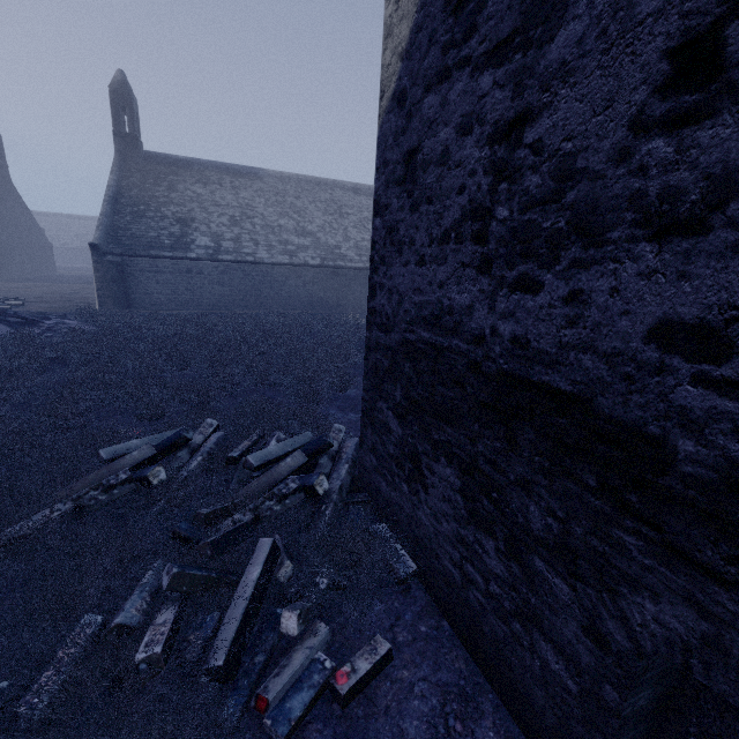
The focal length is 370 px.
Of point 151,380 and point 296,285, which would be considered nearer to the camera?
point 151,380

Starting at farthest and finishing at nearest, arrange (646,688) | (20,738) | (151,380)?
(151,380) > (20,738) > (646,688)

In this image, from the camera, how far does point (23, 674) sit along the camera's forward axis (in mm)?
2262

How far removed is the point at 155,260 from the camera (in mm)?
19719

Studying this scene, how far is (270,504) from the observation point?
12.9 ft

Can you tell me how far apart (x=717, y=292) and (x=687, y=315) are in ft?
0.40

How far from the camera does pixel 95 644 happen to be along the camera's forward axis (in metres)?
2.64

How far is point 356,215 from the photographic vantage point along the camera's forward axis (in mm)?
26609

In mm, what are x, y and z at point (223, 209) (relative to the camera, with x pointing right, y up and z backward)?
(-8981, 9833, -22719)

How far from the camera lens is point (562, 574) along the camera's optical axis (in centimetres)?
212

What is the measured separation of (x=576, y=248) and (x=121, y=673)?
3.71m

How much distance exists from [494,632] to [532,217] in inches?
113

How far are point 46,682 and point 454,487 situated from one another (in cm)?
301

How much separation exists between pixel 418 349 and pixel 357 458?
7.66 ft

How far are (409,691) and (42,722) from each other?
2328mm

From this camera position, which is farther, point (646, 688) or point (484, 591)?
point (484, 591)

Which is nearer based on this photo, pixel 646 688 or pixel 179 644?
pixel 646 688

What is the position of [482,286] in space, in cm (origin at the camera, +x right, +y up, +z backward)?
(78, 57, -255)

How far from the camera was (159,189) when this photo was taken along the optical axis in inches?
865

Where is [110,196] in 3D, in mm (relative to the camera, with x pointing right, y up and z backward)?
(-14250, 9490, -20312)

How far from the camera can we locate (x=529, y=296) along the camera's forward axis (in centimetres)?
217

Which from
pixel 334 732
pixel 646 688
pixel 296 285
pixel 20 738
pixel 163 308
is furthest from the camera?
pixel 296 285

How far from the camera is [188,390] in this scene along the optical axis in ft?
24.9
